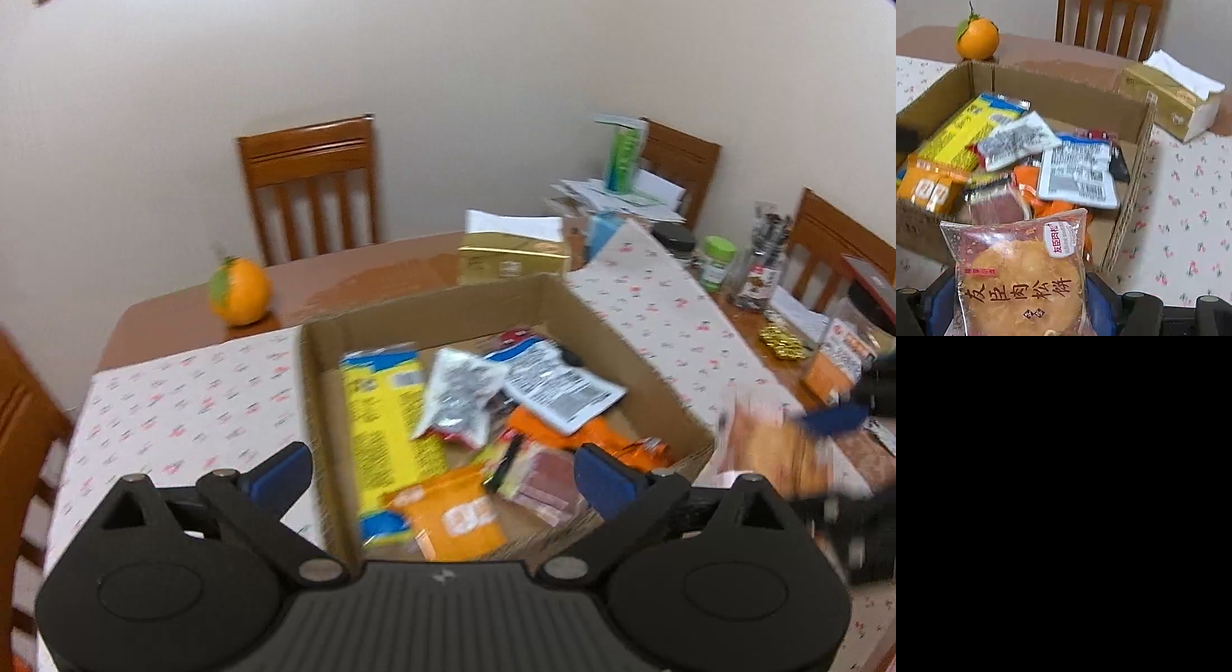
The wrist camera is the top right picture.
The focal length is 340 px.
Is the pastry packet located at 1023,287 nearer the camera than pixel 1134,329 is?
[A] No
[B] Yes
A
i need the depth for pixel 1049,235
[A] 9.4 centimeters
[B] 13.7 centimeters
B
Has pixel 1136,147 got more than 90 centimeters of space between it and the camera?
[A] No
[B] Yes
A
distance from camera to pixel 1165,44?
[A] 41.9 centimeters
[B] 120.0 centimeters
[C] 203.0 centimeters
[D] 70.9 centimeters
B
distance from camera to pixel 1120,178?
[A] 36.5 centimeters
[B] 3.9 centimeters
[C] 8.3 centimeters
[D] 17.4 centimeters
A
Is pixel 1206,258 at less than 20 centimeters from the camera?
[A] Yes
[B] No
B
